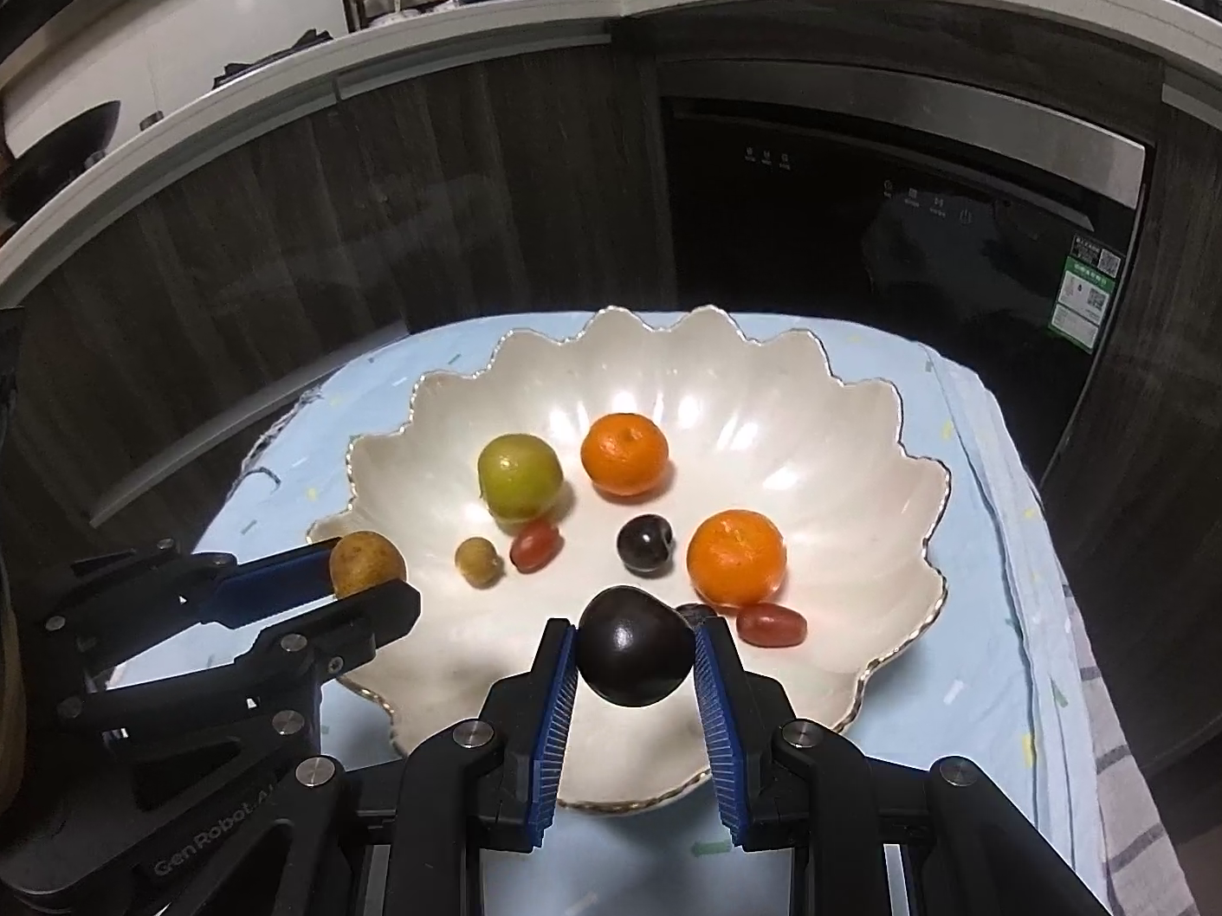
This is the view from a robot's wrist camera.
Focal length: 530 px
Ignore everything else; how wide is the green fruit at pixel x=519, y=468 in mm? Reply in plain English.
Close to 43 mm.
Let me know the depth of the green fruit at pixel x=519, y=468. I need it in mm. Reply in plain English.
Its depth is about 262 mm.
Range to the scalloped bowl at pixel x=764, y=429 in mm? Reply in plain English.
Looks like 292 mm.
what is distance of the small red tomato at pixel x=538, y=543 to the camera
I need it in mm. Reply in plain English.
Approximately 261 mm.
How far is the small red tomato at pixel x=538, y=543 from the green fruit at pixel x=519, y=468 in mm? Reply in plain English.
That's roughly 38 mm.
